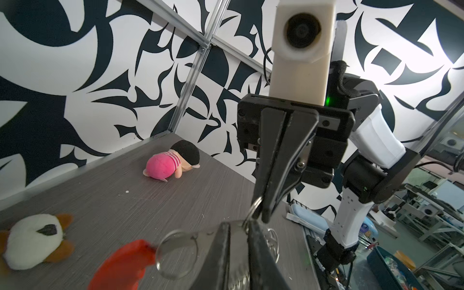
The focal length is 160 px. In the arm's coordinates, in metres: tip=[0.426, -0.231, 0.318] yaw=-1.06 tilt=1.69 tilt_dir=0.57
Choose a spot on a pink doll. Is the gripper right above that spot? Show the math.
Pink doll: at (164, 165)
Spot straight below the gripper: (236, 232)
Error right in the image ≈ -0.122 m
Error up in the image ≈ 0.362 m
Image right, in the arm's axes = (cos(yaw), sin(yaw)) = (cos(-1.06), sin(-1.06)) = (0.489, -0.872)
Image up, in the arm's axes = (-sin(yaw), cos(yaw)) = (0.872, 0.489)
Move = error right × image right + error up × image up = -0.122 × (0.489, -0.872) + 0.362 × (0.872, 0.489) = (0.256, 0.283) m
Goal = tip + move = (0.426, -0.231) + (0.256, 0.283) = (0.682, 0.052) m
Length of the move = √(0.256² + 0.283²) = 0.382 m
Lined up (within 0.02 m)? 0.382 ≥ 0.02, so no
